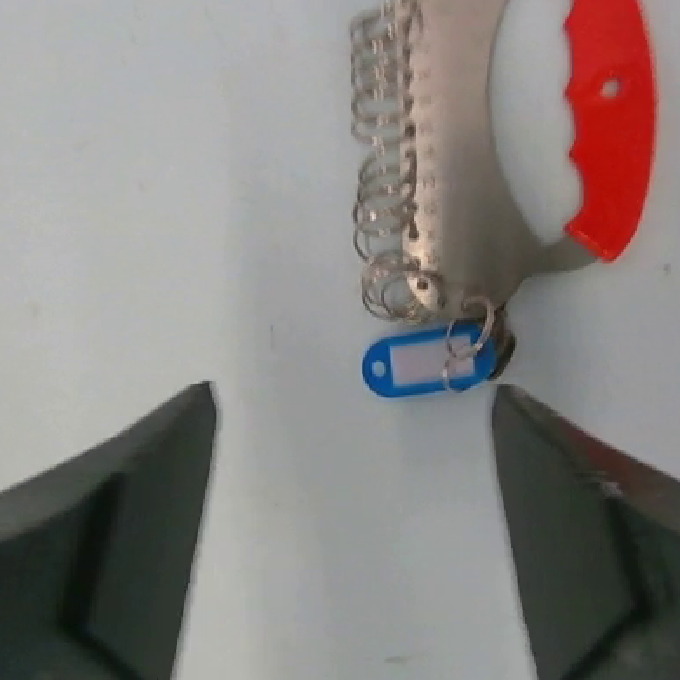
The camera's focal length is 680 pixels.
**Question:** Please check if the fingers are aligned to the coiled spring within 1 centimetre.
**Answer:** no

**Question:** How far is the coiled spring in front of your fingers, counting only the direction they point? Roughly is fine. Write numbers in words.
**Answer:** nineteen centimetres

